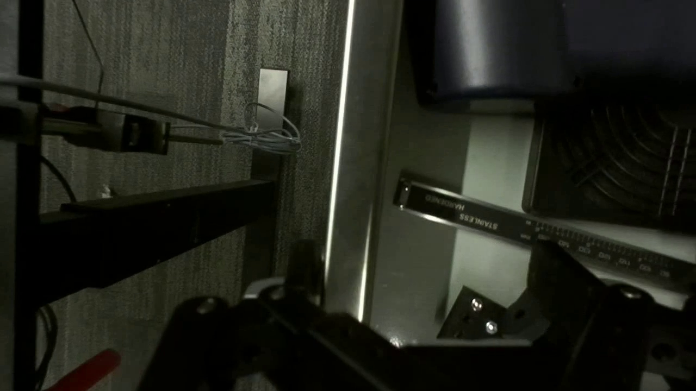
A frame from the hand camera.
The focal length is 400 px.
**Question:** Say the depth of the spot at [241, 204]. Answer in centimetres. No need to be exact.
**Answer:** approximately 76 cm

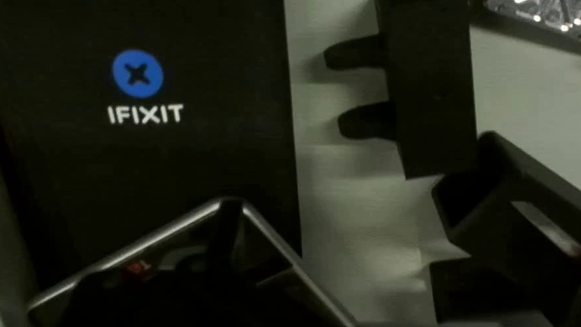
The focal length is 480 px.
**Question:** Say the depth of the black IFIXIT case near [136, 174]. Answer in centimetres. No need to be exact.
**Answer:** approximately 22 cm

